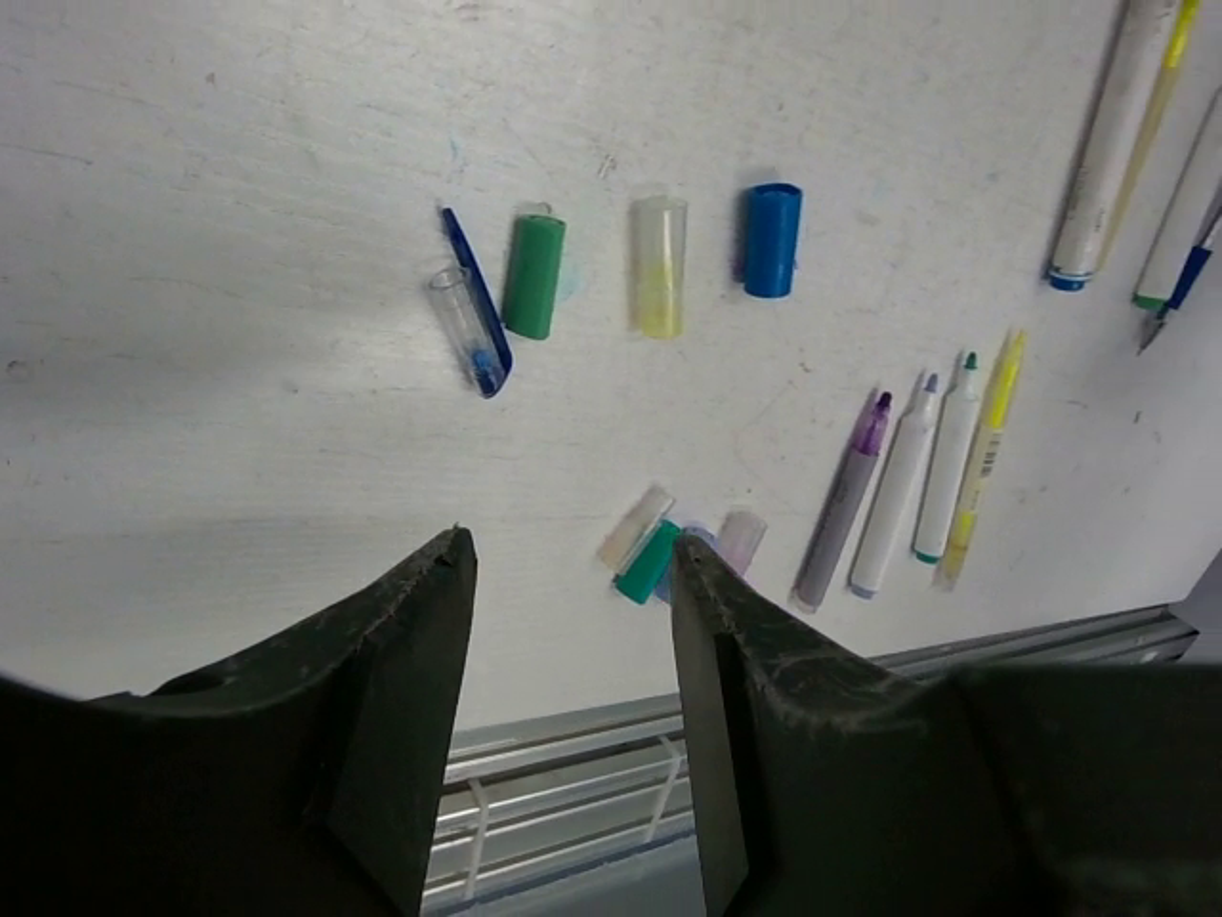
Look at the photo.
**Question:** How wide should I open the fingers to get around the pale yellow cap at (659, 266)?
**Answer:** 1.6 centimetres.

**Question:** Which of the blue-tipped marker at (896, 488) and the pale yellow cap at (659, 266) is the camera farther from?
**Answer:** The blue-tipped marker.

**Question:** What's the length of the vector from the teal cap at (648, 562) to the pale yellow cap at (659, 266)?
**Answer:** 11.1 centimetres.

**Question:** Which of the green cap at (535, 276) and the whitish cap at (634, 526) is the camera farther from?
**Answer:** The whitish cap.

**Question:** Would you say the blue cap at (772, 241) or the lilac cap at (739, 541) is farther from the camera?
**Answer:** The lilac cap.

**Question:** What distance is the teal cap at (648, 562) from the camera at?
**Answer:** 27.1 centimetres.

